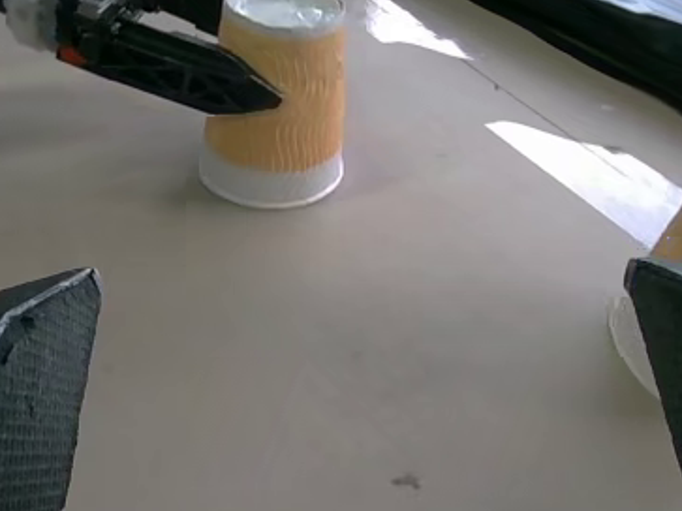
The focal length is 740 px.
Of point <42, 160> and point <628, 139>, which lies nearer to the camera?
A) point <42, 160> B) point <628, 139>

A)

What's farther from the viewpoint: point <446, 333> or point <455, 464>?
A) point <455, 464> B) point <446, 333>

B)

which of point <449, 433> and point <675, 348> does the camera see from farther away
A) point <449, 433> B) point <675, 348>

A)

How much is the distance from point <263, 461> to point <446, 333>?
A) 89 mm B) 190 mm

A)

I'd like the distance from the camera to point <263, 461>.
A) 50 mm B) 23 mm C) 110 mm D) 238 mm

D)

If you measured straight from point <455, 464> to point <675, 348> with a ruler, what would you get?
A) 161 mm B) 293 mm

A)

